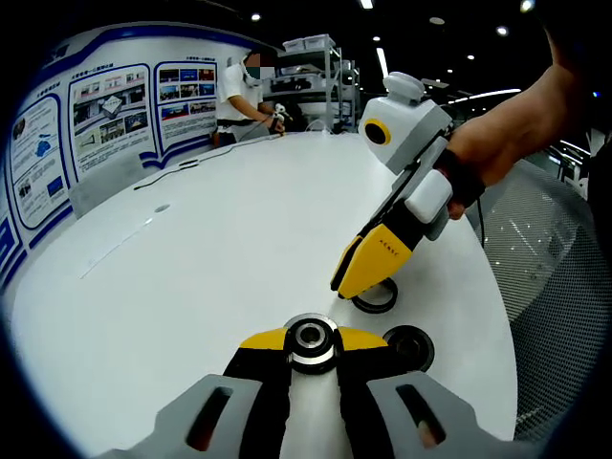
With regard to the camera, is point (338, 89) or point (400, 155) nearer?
point (400, 155)

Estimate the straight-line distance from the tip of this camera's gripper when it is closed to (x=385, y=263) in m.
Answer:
0.061

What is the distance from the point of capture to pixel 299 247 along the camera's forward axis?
238 millimetres

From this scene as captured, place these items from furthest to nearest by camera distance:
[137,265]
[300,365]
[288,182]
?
[288,182], [137,265], [300,365]

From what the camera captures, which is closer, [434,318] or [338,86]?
[434,318]

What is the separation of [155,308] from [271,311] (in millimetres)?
127

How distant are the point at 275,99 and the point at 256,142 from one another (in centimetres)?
173.4

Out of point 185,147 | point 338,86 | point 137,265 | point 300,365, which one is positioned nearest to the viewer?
point 300,365

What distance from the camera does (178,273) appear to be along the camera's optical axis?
0.657 ft

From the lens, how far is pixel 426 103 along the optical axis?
122 mm

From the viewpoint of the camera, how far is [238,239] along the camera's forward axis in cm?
25.6

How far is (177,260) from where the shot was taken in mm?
219

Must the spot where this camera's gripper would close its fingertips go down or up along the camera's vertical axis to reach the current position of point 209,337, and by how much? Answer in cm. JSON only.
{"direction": "down", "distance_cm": 2.6}

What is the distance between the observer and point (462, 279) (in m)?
0.175

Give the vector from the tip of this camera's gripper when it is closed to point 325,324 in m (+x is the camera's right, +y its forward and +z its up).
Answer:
(0.007, 0.015, -0.004)

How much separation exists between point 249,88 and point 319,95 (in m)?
1.258

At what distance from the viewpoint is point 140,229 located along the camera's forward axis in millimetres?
290

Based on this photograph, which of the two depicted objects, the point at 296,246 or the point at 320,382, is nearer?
the point at 320,382

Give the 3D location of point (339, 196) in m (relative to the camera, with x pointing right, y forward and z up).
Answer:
(0.055, 0.363, 0.070)

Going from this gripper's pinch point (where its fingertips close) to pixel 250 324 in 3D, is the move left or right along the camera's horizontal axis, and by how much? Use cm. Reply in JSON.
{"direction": "left", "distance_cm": 5.3}

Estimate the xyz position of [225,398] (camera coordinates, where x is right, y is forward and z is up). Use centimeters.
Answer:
(-2.9, 4.8, -5.6)

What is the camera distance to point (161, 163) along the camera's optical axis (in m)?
1.700

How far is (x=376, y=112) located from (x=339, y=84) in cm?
320.7

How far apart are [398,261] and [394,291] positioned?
69 millimetres

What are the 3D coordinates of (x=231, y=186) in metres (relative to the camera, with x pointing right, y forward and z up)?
(-0.182, 0.440, 0.112)

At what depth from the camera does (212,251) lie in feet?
0.767

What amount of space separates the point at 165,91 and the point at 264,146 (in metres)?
1.775
